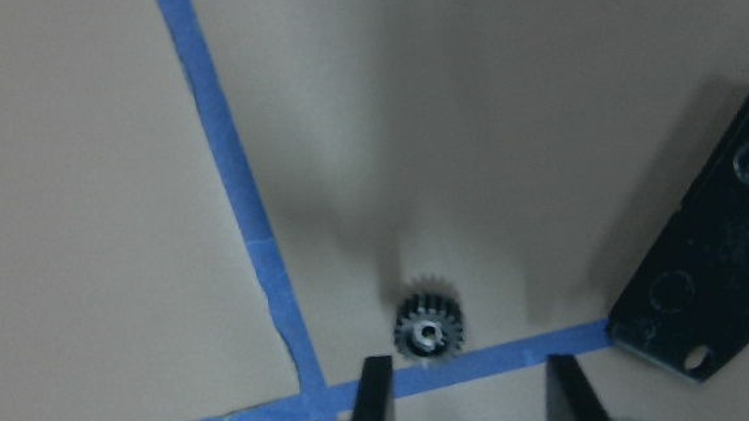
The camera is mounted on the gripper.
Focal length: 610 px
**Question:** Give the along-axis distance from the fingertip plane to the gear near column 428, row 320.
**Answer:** 1.0 in

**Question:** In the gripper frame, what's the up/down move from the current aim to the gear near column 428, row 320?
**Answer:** up by 0.4 in

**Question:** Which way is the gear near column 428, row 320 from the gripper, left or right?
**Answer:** left

